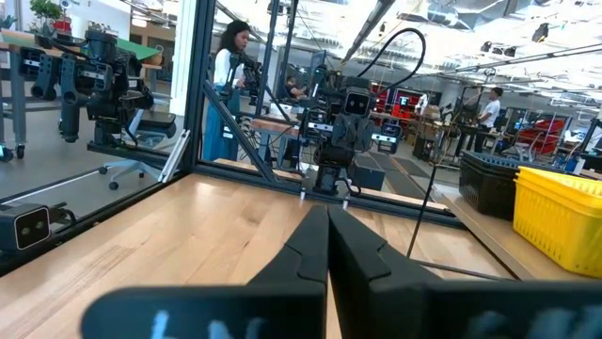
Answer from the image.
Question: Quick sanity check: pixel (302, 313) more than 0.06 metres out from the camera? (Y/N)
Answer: N

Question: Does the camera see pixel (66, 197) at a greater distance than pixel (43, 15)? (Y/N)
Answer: N

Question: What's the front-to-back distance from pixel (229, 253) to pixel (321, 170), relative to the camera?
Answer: 0.30 metres

